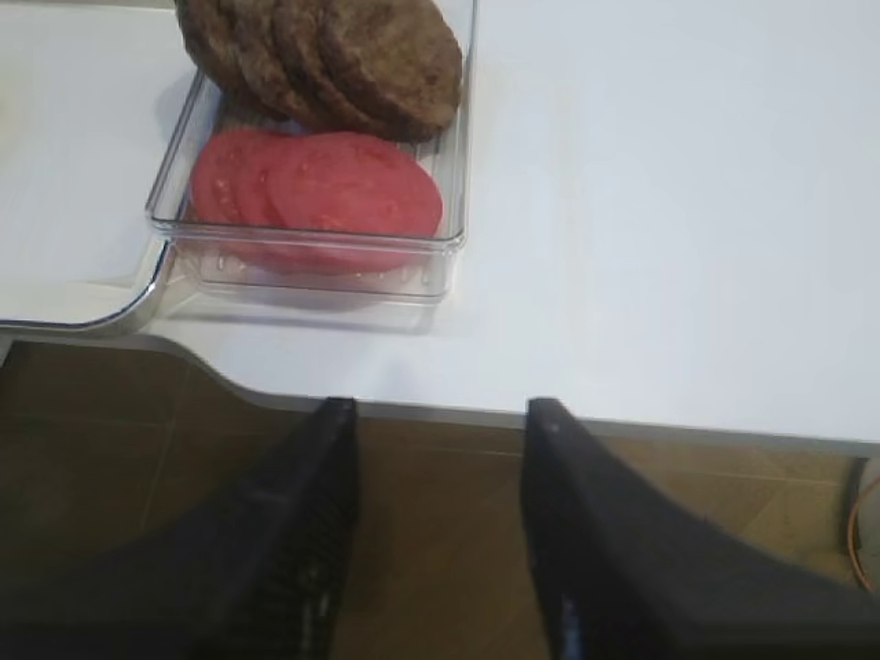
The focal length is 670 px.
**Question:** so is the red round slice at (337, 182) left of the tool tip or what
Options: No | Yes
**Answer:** Yes

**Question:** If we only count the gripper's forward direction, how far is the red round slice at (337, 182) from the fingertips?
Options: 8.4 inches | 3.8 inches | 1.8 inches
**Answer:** 8.4 inches

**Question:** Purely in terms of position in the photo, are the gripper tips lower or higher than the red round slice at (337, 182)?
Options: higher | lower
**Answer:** lower

